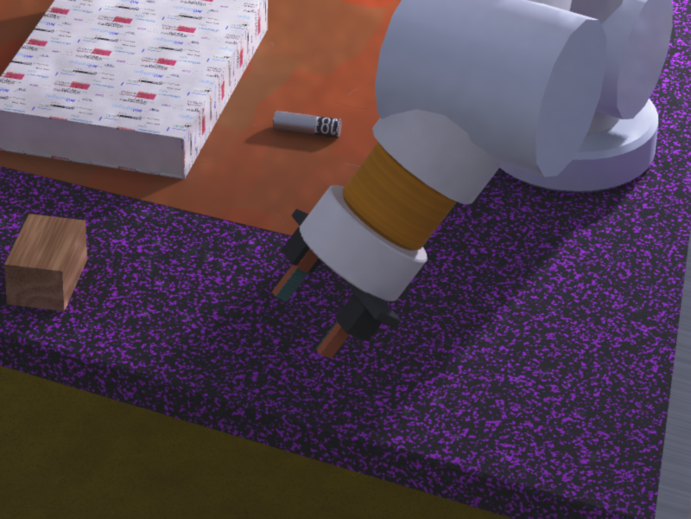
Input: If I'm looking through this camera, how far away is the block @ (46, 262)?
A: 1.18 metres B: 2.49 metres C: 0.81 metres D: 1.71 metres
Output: D
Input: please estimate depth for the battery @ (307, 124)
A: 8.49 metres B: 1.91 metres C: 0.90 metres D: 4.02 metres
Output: B
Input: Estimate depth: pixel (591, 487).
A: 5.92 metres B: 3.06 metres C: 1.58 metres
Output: C
